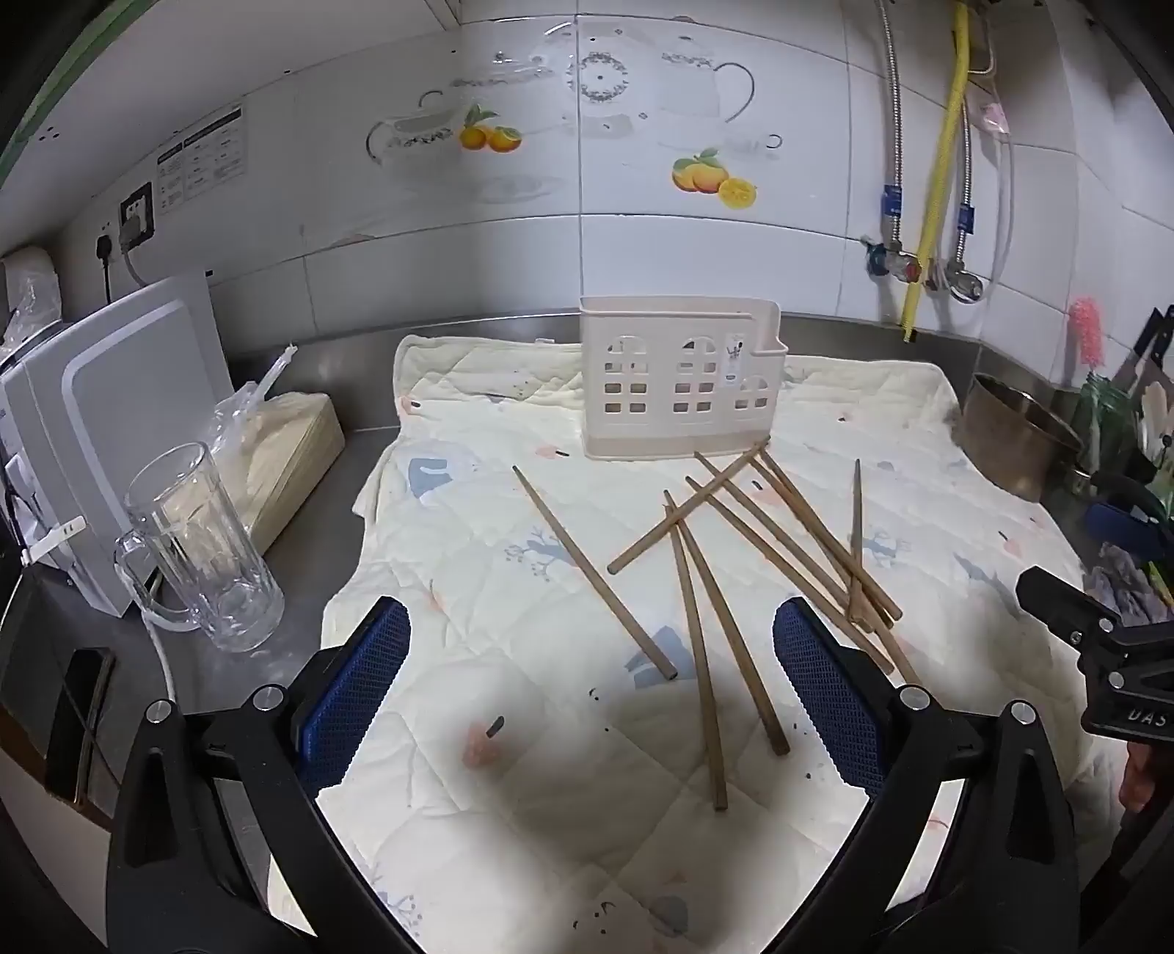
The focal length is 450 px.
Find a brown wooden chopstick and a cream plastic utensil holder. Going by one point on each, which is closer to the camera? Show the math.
Brown wooden chopstick: pixel (596, 581), depth: about 30.0 cm
Cream plastic utensil holder: pixel (682, 376), depth: about 38.4 cm
Depths: 30.0 < 38.4
Closer to the camera: brown wooden chopstick
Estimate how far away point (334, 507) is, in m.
0.38
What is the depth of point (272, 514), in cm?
32.8
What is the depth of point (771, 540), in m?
0.33
